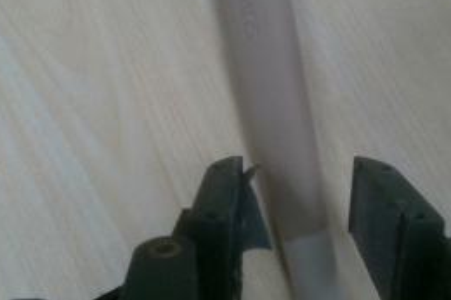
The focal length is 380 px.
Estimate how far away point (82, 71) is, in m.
0.131
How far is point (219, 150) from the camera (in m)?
0.127
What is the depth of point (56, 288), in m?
0.121
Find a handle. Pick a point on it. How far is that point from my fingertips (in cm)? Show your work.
Where the fingertips would meet: pixel (292, 183), depth ≈ 11.2 cm
Handle: pixel (269, 101), depth ≈ 12.1 cm
Ahead = object depth - fingertip depth = 12.1 - 11.2 = 0.9 cm
Right of the fingertips ≈ -0.7 cm
Down from the fingertips ≈ -2.6 cm
Total distance = √(ahead² + right² + down²) = √(0.9² + (-0.7)² + (-2.6)²) = 2.8 cm
